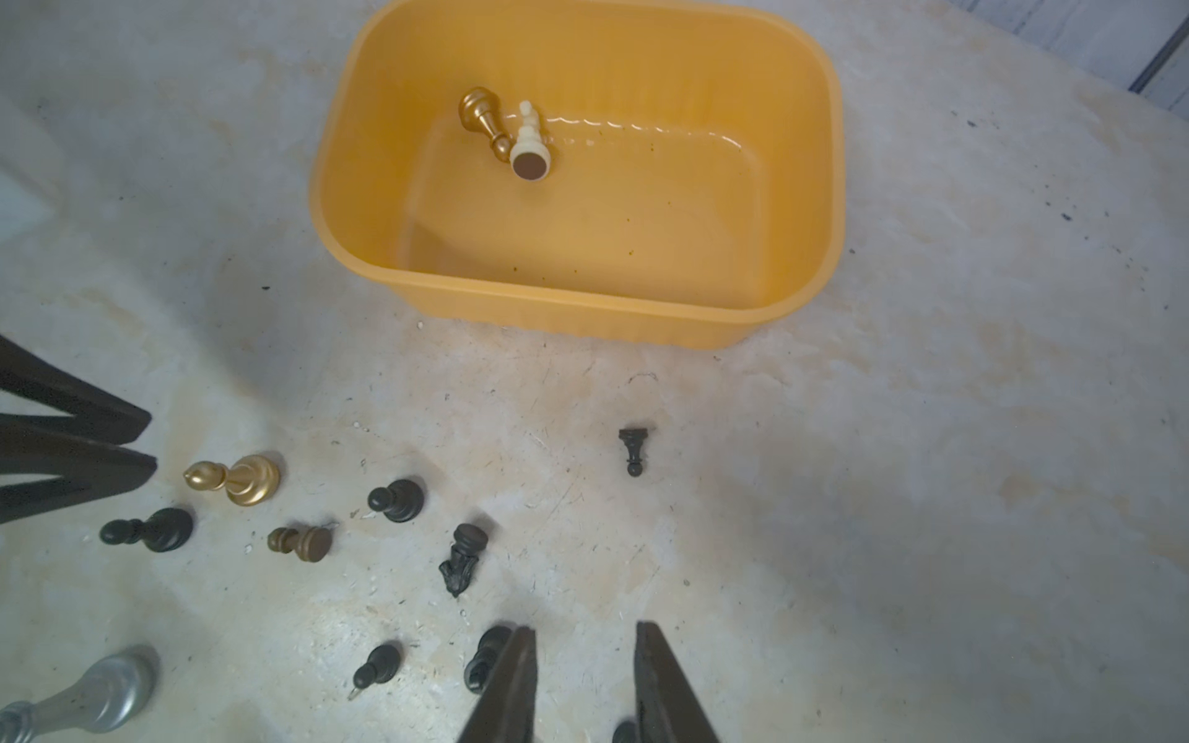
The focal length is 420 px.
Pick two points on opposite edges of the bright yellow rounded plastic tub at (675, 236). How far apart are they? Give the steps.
Physical span ≈ 23.9 cm
Edge pixels: (324, 134), (844, 191)
Apparent span = √((844 − 324)² + (191 − 134)²) = 523 px
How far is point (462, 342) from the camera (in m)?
0.241
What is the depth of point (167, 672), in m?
0.205
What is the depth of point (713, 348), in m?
0.230
